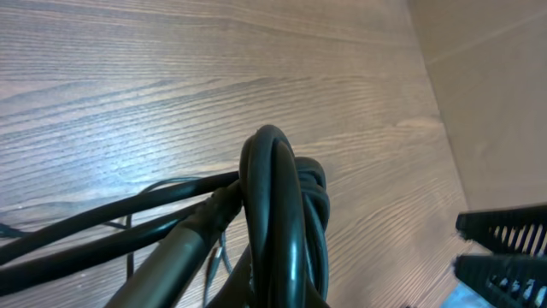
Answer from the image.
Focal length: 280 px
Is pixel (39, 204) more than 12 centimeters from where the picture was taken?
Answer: yep
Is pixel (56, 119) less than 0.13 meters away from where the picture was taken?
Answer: nope
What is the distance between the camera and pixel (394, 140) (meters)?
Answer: 0.647 meters
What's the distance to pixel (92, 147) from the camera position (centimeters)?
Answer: 30.4 centimeters
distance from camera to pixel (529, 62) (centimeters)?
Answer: 64.6 centimeters
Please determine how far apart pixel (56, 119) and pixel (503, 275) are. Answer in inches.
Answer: 15.6 inches
